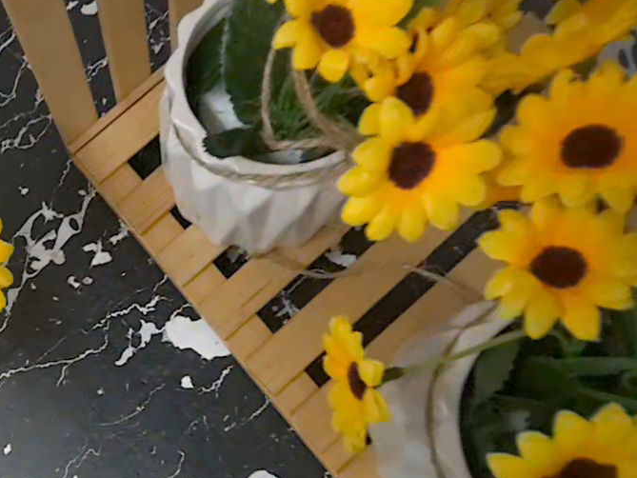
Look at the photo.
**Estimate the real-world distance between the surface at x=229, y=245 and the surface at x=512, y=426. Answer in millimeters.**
It's about 135 mm.

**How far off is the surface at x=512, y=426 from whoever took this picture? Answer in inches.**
I'd say 8.8 in.

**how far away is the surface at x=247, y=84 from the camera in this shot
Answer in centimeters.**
24.0 cm from the camera.

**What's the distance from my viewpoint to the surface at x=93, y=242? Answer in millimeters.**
I'd say 318 mm.

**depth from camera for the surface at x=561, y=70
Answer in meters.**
0.191 m or so.

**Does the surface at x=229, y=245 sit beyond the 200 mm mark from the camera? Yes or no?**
Yes.

